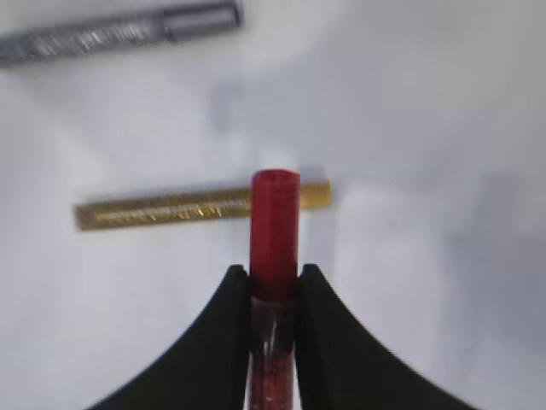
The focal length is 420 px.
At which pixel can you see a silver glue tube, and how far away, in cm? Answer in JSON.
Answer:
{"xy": [119, 33], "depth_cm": 18.3}

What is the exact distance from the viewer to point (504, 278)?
7.53 inches

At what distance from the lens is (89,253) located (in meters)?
0.212

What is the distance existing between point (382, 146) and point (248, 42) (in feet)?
0.241

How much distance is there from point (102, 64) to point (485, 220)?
7.22 inches

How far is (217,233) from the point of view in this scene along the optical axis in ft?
0.661

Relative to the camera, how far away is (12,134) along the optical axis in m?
0.201

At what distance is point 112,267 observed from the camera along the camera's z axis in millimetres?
212

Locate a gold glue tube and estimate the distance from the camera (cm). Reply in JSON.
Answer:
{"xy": [200, 207], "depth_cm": 19.5}

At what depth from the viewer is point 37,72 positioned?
0.629 feet

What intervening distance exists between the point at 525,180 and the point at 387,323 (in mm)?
89

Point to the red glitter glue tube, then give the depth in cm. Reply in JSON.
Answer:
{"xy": [275, 225], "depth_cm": 10.2}

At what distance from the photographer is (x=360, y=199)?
7.49 inches

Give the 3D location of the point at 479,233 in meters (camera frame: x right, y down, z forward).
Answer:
(0.091, 0.020, 0.188)

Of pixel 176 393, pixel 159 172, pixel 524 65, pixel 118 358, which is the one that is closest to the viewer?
pixel 176 393

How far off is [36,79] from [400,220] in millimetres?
178

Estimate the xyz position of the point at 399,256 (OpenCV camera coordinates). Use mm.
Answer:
(58, 31, 194)

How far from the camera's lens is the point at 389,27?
0.566 feet

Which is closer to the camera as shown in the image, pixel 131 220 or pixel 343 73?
pixel 343 73

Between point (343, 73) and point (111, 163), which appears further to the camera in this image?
point (111, 163)
